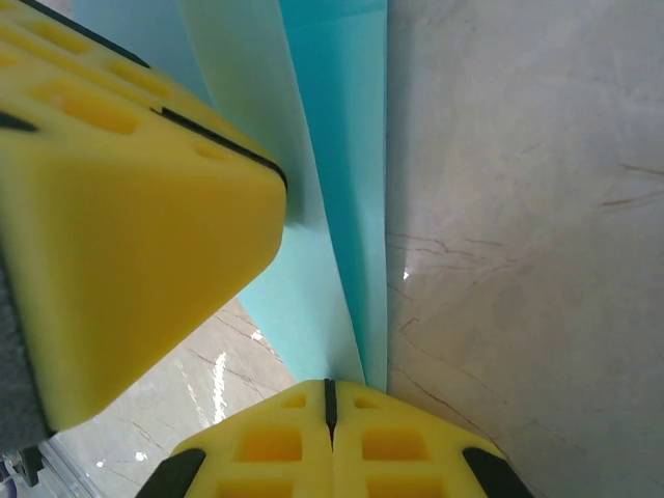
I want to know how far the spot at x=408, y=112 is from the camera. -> It's about 6.5 cm away.
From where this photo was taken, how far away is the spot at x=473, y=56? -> Depth: 5.7 cm.
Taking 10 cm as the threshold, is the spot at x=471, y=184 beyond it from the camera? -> no
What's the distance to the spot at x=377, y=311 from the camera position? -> 7.9 cm, roughly.
